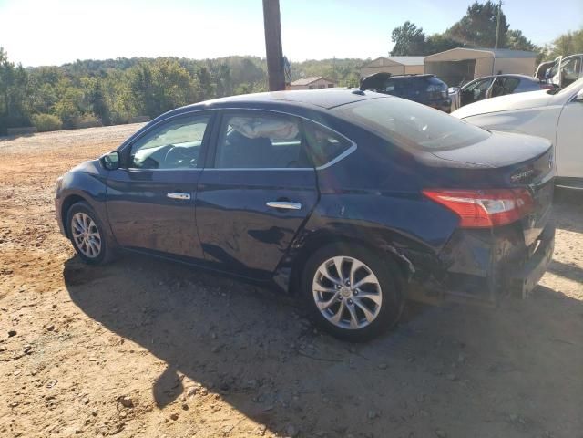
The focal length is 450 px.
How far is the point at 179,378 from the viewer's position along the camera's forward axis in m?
2.93

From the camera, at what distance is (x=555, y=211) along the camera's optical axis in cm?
555

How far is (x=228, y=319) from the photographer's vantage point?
3584 mm

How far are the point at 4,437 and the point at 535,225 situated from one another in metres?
3.38

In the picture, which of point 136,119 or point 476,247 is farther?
point 136,119

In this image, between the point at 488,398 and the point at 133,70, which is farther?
the point at 133,70

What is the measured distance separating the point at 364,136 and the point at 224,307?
1.84 m

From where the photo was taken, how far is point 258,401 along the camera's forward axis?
267 centimetres

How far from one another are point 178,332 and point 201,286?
765 mm

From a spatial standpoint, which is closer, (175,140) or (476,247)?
(476,247)

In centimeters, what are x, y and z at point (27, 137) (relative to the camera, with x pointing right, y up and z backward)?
(-1331, 411, -2286)

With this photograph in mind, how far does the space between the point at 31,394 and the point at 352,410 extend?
202cm

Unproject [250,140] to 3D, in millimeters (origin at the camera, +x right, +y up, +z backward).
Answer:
(-317, 602, -3463)

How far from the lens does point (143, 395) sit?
9.14ft

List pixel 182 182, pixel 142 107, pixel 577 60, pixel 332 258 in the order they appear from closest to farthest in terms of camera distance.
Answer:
pixel 332 258 < pixel 182 182 < pixel 577 60 < pixel 142 107

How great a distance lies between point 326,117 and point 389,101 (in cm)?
87

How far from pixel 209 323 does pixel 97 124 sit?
31833 millimetres

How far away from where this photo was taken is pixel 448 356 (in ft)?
9.59

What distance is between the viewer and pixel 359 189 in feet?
9.36

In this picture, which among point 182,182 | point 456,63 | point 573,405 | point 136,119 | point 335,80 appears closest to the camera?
point 573,405

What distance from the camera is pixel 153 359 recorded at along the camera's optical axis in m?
3.14

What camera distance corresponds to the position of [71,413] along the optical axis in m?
2.67

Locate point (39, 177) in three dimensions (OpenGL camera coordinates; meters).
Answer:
(-5.73, 0.94, -10.30)
